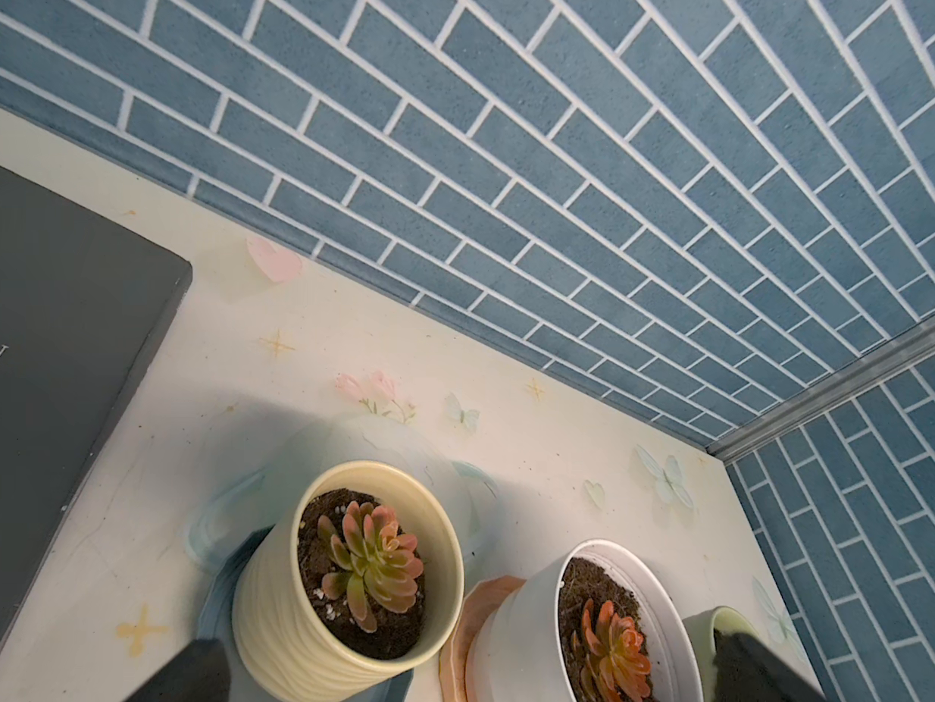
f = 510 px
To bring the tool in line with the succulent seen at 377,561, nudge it left.
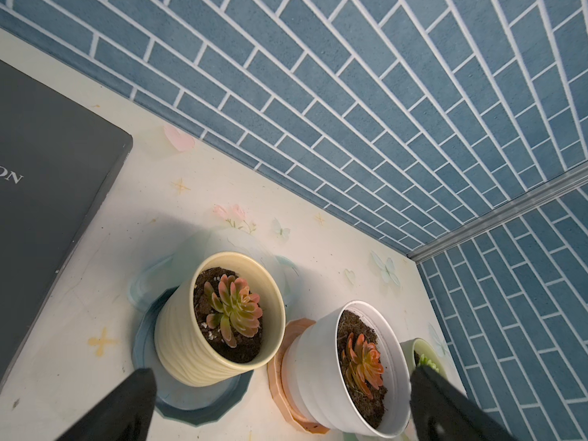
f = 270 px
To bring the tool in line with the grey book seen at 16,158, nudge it left.
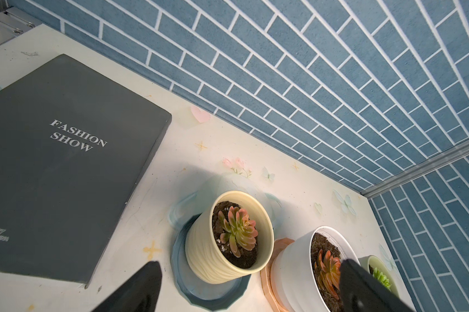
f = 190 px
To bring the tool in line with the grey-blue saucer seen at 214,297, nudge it left.
